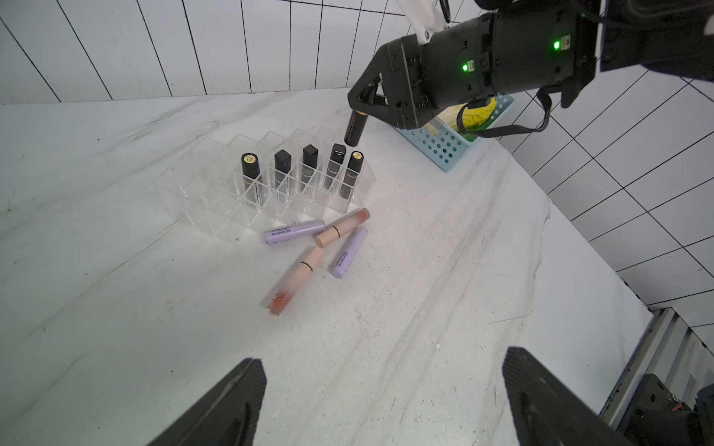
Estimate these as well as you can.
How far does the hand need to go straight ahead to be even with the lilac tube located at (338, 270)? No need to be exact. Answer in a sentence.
Depth-wise, along the approach, the lilac tube located at (338, 270) lies in front of the fingers by 8 inches.
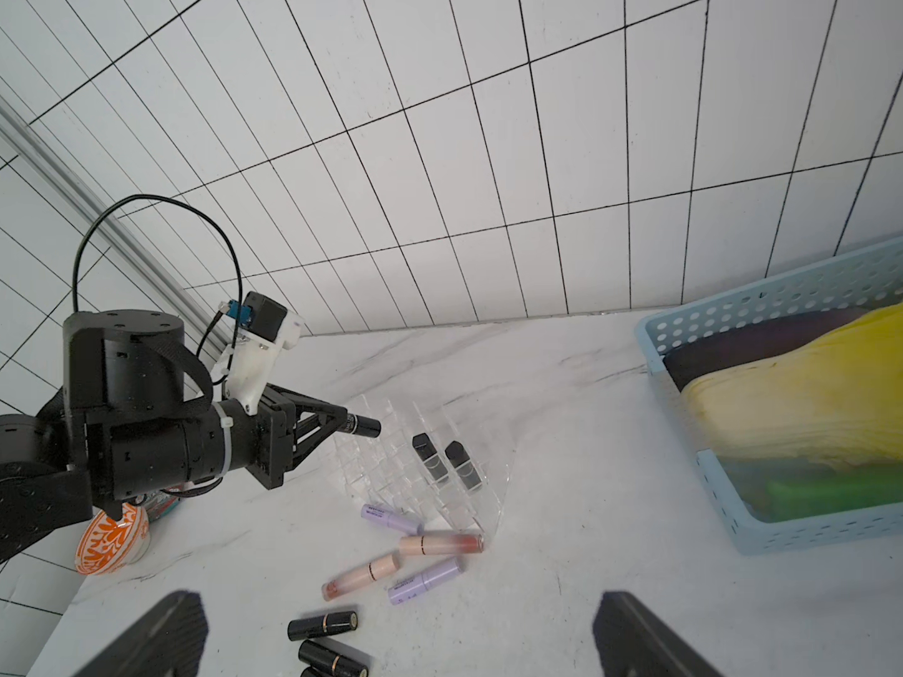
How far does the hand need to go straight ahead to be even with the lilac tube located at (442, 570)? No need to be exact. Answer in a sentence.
Depth-wise, along the approach, the lilac tube located at (442, 570) lies in front of the fingers by 10 inches.
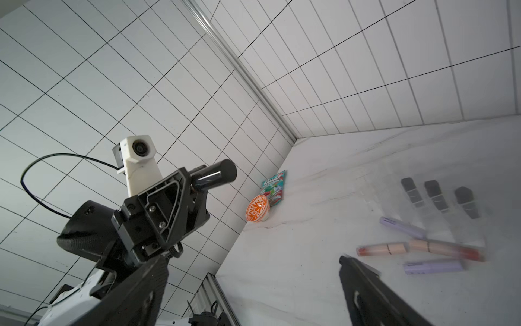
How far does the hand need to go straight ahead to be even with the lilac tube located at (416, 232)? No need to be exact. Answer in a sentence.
Depth-wise, along the approach, the lilac tube located at (416, 232) lies in front of the fingers by 9 inches.
